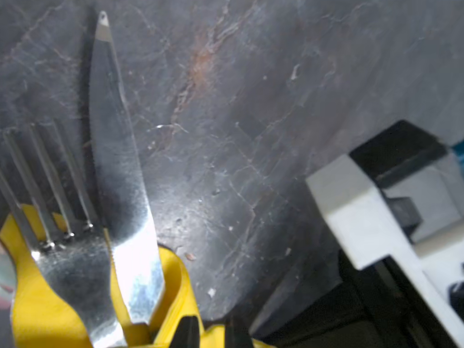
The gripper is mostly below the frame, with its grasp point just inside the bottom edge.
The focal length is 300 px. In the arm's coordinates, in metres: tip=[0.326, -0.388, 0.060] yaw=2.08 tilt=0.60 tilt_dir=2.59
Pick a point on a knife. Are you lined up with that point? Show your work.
Knife: at (128, 220)
Going straight down, the gripper lands at: (154, 270)
Error right in the picture ~ -0.009 m
Error up in the picture ~ 0.022 m
Picture right, in the arm's axes = (cos(yaw), sin(yaw)) = (cos(2.08), sin(2.08)) = (-0.487, 0.873)
Picture up, in the arm's axes = (-sin(yaw), cos(yaw)) = (-0.873, -0.487)
Move = error right * picture right + error up * picture up = -0.009 * (-0.487, 0.873) + 0.022 * (-0.873, -0.487) = (-0.015, -0.019) m
New position = tip + move = (0.326, -0.388) + (-0.015, -0.019) = (0.311, -0.407) m
Length of the move = sqrt((-0.015)**2 + (-0.019)**2) = 0.024 m
Lined up (within 0.02 m)? 0.024 >= 0.02, so no
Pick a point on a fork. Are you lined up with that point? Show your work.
Fork: at (73, 256)
Going straight down, the gripper lands at: (154, 270)
Error right in the picture ~ -0.031 m
Error up in the picture ~ 0.013 m
Picture right, in the arm's axes = (cos(yaw), sin(yaw)) = (cos(2.08), sin(2.08)) = (-0.487, 0.873)
Picture up, in the arm's axes = (-sin(yaw), cos(yaw)) = (-0.873, -0.487)
Move = error right * picture right + error up * picture up = -0.031 * (-0.487, 0.873) + 0.013 * (-0.873, -0.487) = (0.004, -0.033) m
New position = tip + move = (0.326, -0.388) + (0.004, -0.033) = (0.330, -0.421) m
Length of the move = sqrt(0.004**2 + (-0.033)**2) = 0.033 m
Lined up (within 0.02 m)? 0.033 >= 0.02, so no
